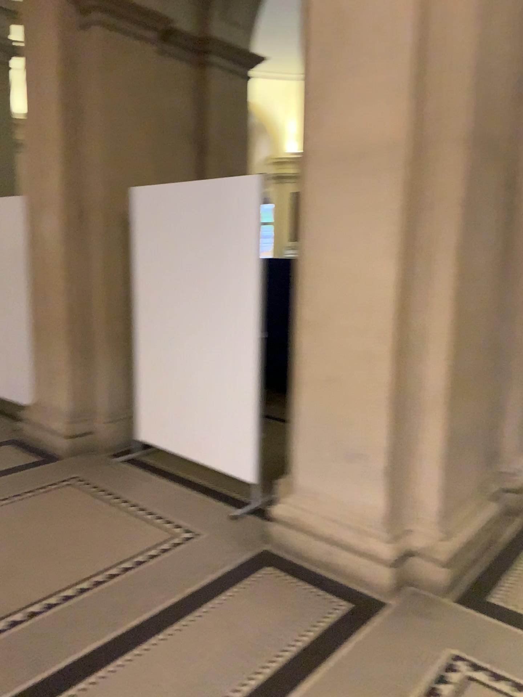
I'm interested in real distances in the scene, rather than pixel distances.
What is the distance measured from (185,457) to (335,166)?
220cm

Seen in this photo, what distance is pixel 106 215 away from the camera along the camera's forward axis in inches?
166

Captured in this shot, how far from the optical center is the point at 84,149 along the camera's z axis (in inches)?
161

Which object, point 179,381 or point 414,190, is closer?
point 414,190

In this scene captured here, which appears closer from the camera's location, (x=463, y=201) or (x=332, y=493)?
(x=463, y=201)

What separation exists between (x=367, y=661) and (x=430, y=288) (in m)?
1.53

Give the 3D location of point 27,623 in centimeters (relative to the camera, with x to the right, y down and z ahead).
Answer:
(-95, 112, 234)

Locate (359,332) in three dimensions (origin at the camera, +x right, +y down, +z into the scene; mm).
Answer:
(441, -65, 2635)

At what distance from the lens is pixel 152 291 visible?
12.9 ft

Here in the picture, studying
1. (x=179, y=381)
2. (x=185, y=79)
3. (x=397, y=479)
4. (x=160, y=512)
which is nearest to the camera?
(x=397, y=479)

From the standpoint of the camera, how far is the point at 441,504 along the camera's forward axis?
8.77ft

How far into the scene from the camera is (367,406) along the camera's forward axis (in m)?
2.64

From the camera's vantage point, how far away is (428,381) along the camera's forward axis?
8.57 feet

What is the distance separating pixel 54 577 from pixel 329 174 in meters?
2.24

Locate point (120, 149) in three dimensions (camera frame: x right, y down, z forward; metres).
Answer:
(-1.03, -1.42, 4.18)

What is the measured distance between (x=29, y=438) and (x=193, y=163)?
8.38ft

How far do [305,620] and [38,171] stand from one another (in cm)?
353

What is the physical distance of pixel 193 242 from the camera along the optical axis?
3.61 metres

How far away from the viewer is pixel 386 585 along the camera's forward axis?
2607 mm

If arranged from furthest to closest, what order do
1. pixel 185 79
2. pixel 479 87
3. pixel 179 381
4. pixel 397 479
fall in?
pixel 185 79
pixel 179 381
pixel 397 479
pixel 479 87

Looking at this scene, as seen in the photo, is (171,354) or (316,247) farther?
(171,354)

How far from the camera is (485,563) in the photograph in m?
2.80

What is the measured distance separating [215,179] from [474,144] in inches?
61.3
